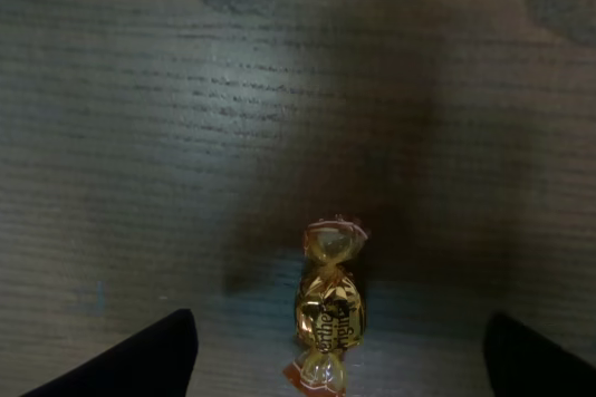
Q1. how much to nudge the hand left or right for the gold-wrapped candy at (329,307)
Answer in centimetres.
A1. left: 0.4

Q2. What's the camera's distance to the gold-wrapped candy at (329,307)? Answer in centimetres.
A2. 10.1

